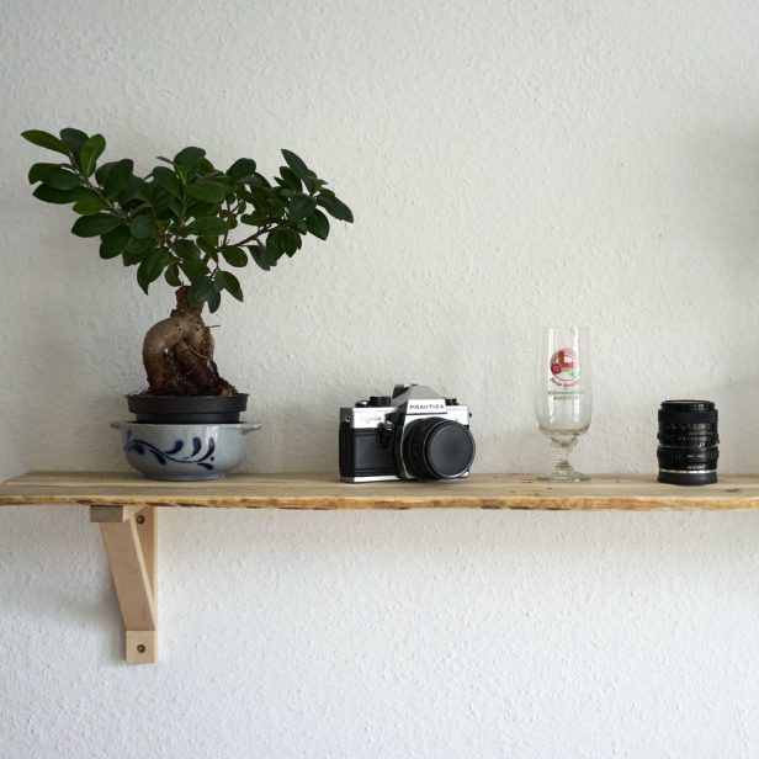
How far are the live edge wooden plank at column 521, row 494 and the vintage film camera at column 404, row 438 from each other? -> 0.5 feet.
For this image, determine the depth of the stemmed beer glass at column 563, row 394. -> 4.5 feet.
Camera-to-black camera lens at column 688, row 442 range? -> 4.4 feet.
